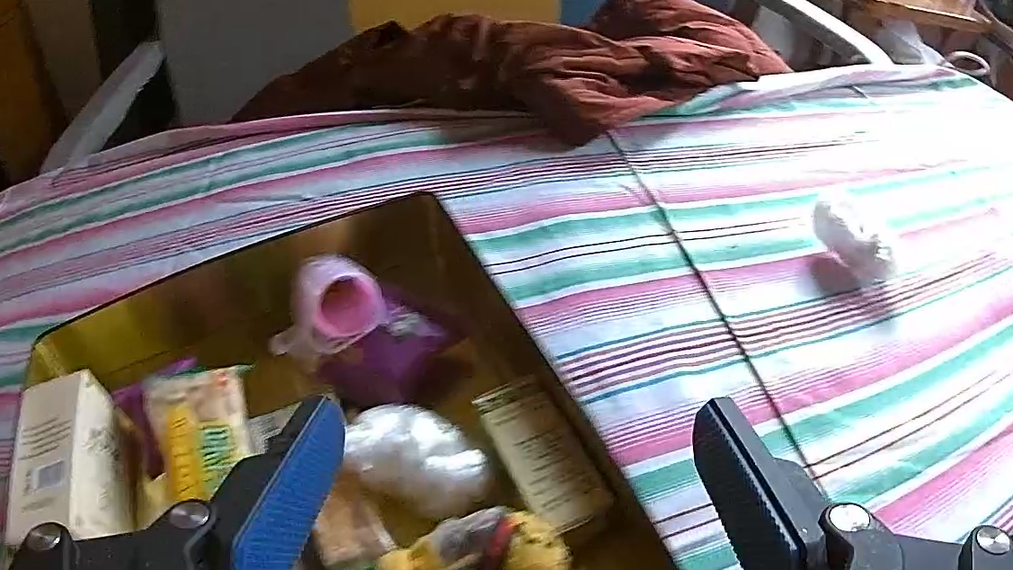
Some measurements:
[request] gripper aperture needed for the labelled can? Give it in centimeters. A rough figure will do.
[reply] 3 centimeters
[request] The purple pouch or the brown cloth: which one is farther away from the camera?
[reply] the brown cloth
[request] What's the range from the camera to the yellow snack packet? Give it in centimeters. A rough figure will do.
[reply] 21 centimeters
